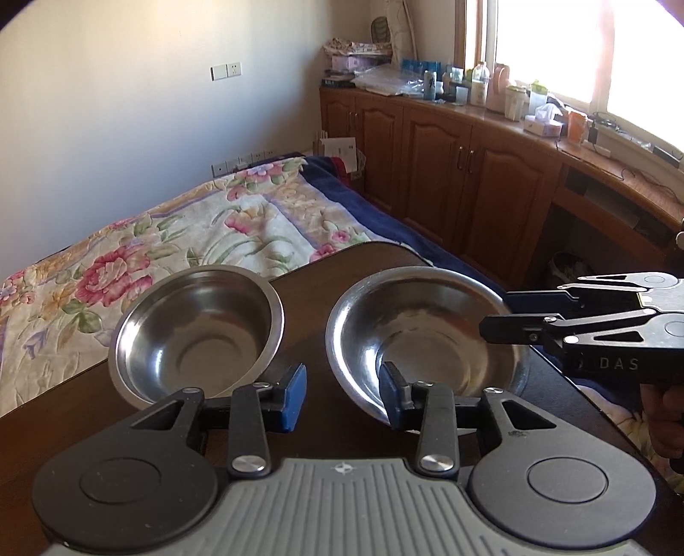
What's the depth to the floral bedspread at 179,239? Don't use digits. eighty-three centimetres
Is it the dark wooden table at 363,265 or the deeper bowl at 194,331 that's farther from the camera? the dark wooden table
What's the as-the-crow-flies distance from the spot at pixel 320,316 to the floral bedspread at 179,239? Don't use digits. seventy-six centimetres
